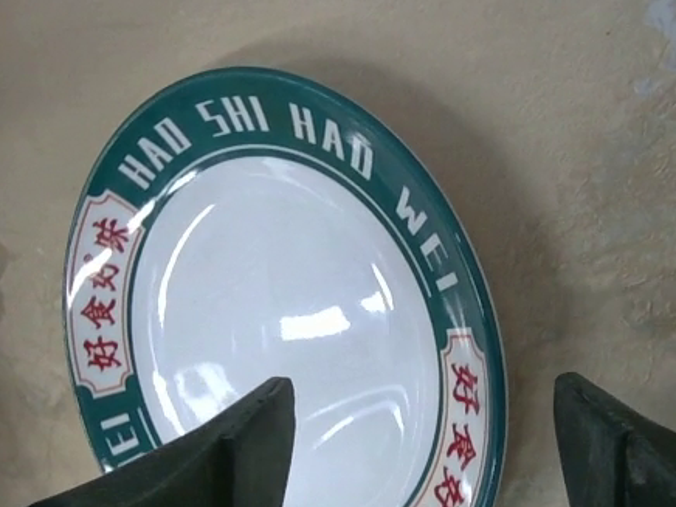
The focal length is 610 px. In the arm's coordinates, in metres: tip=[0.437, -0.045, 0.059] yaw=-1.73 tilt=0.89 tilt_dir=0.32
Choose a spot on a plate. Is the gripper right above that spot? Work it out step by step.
Plate: pixel (262, 236)
Spot straight below the gripper: (467, 364)
Error right in the picture ~ -0.086 m
Error up in the picture ~ 0.036 m
Picture right, in the arm's axes = (cos(yaw), sin(yaw)) = (cos(-1.73), sin(-1.73)) = (-0.159, -0.987)
Picture up, in the arm's axes = (-sin(yaw), cos(yaw)) = (0.987, -0.159)
Move = error right * picture right + error up * picture up = -0.086 * (-0.159, -0.987) + 0.036 * (0.987, -0.159) = (0.049, 0.079) m
New position = tip + move = (0.437, -0.045) + (0.049, 0.079) = (0.486, 0.034) m
Distance to move = sqrt(0.049**2 + 0.079**2) = 0.093 m
Lined up (within 0.02 m)? 0.093 >= 0.02, so no
